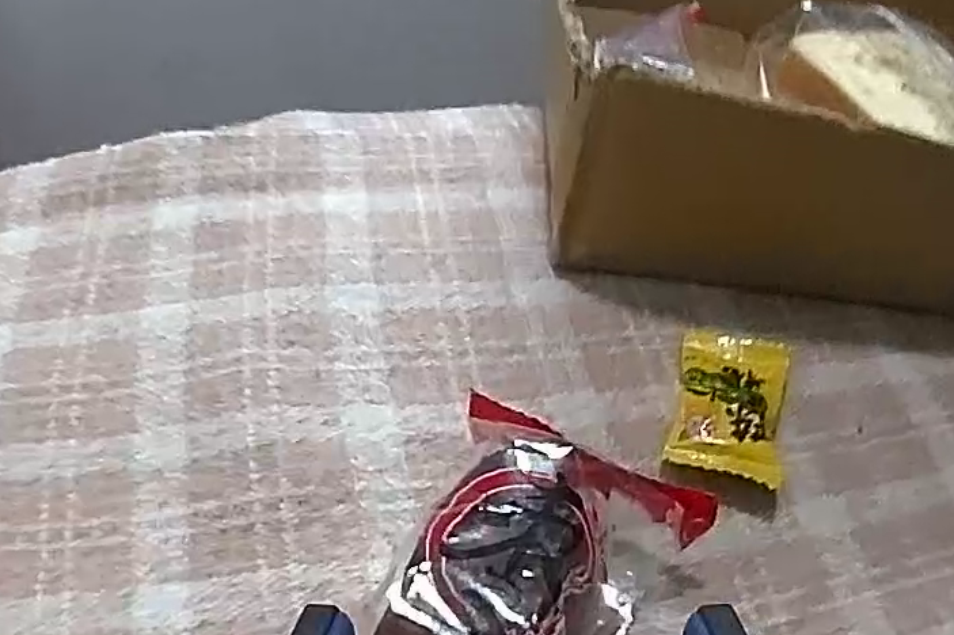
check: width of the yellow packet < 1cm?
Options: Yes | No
No
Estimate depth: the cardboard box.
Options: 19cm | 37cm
19cm
